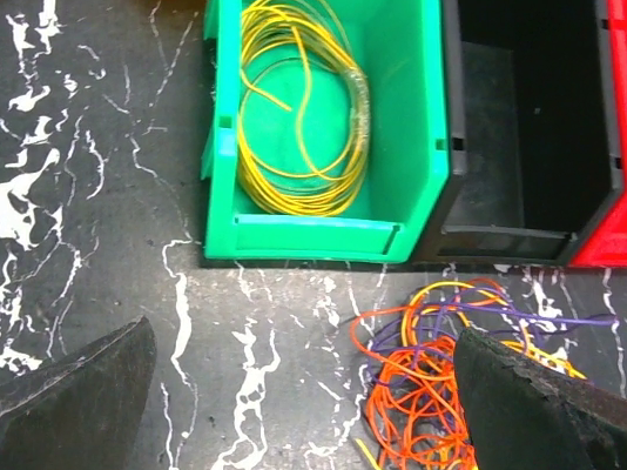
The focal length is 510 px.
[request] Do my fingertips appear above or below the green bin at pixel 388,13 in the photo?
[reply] below
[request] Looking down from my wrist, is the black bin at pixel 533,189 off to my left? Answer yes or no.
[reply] no
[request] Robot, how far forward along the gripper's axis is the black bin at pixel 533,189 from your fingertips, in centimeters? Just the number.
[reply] 19.3
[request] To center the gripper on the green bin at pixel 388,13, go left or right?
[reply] right
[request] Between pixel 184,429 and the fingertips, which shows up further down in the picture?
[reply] pixel 184,429
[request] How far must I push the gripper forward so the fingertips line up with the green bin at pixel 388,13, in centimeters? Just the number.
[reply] 24.2
